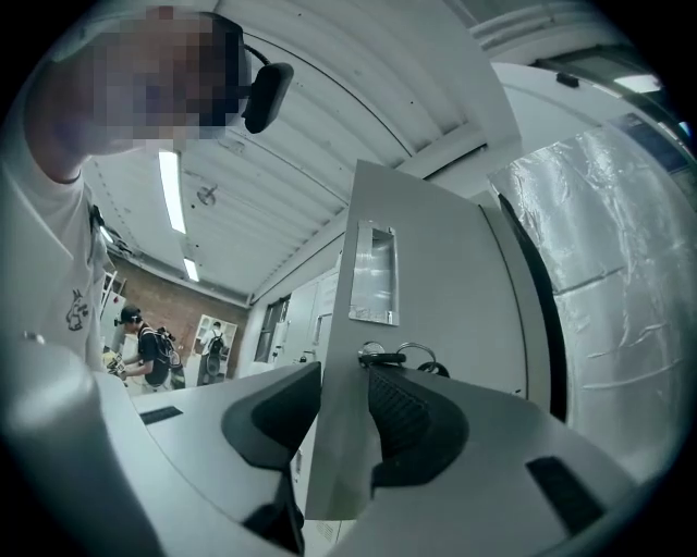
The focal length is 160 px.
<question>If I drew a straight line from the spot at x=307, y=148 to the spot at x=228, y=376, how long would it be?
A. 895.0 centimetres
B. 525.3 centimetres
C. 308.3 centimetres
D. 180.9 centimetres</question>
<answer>B. 525.3 centimetres</answer>
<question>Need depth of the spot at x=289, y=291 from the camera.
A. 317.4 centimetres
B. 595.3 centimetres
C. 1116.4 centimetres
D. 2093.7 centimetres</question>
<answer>A. 317.4 centimetres</answer>
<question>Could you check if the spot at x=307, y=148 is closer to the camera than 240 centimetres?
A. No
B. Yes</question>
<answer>B. Yes</answer>
